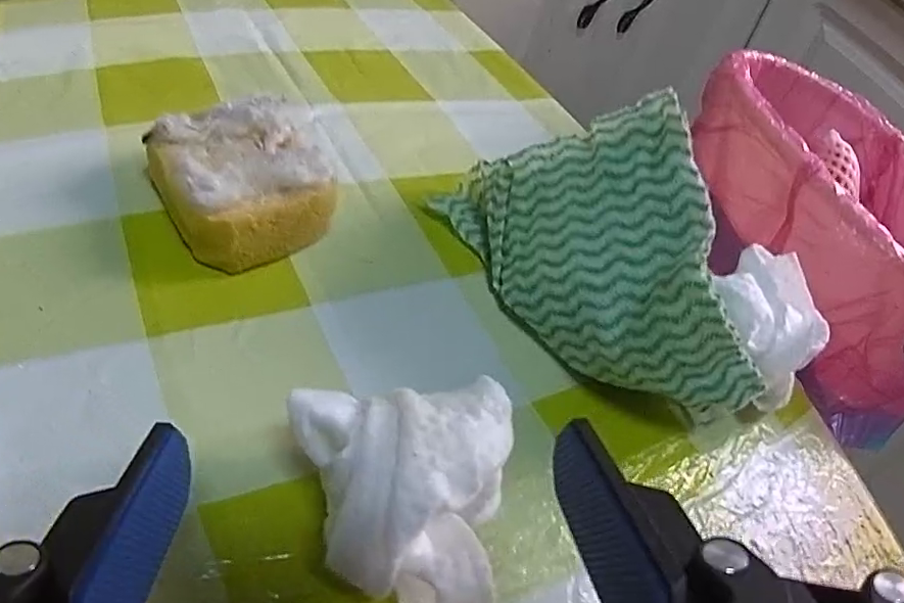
[request] With left and right reversed by mistake, which of the worn yellow sponge at pixel x=243, y=175 or the white tissue at pixel x=771, y=309 would be picked as 'the one on the right'?
[reply] The worn yellow sponge.
[request] Suppose a hand passes sideways just in front of the lens, blocking the worn yellow sponge at pixel x=243, y=175 earlier than the white tissue at pixel x=771, y=309. From which side, left or right, did it enter?
[reply] Left.
[request] In which direction, left or right, would the pink plastic bag at pixel x=885, y=259 travel across the frame if it were taken away from the middle?
[reply] Right.
